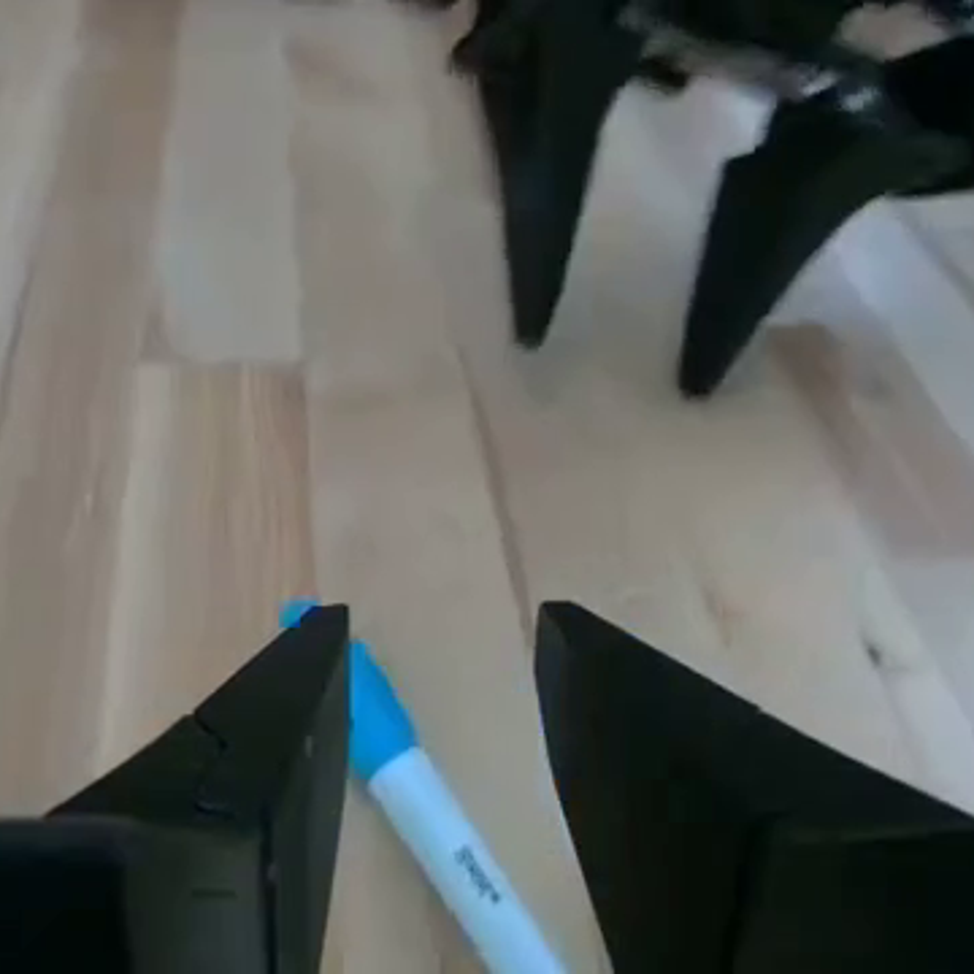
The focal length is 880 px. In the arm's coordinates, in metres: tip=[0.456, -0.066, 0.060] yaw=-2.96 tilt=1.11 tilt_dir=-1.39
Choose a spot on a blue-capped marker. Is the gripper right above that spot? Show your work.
Blue-capped marker: pixel (385, 756)
Going straight down, the gripper lands at: (428, 833)
Gap right in the image ~ -0.007 m
Gap up in the image ~ 0.013 m
Image right, in the arm's axes = (cos(yaw), sin(yaw)) = (cos(-2.96), sin(-2.96)) = (-0.984, -0.181)
Image up, in the arm's axes = (-sin(yaw), cos(yaw)) = (0.181, -0.984)
Move = gap right * image right + gap up * image up = -0.007 * (-0.984, -0.181) + 0.013 * (0.181, -0.984) = (0.009, -0.012) m
Target = tip + move = (0.456, -0.066) + (0.009, -0.012) = (0.465, -0.078) m
Distance to move = sqrt(0.009**2 + (-0.012)**2) = 0.015 m
Lined up (within 0.02 m)? 0.015 < 0.02, so yes
